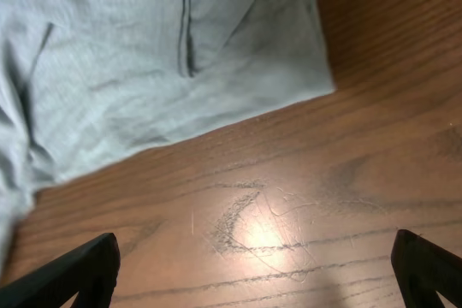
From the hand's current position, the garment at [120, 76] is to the left.
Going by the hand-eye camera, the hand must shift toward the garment up.
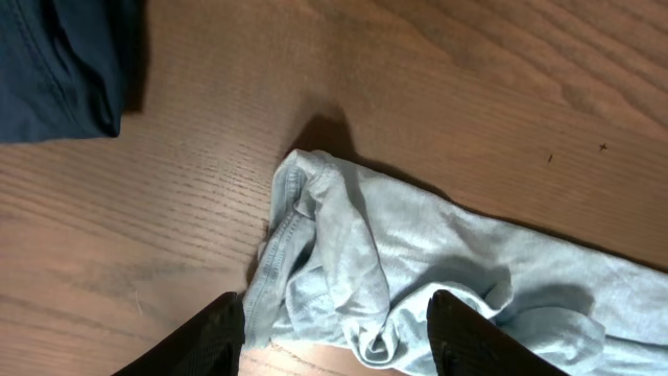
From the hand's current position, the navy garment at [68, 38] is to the left.
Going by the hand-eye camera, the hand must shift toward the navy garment up.
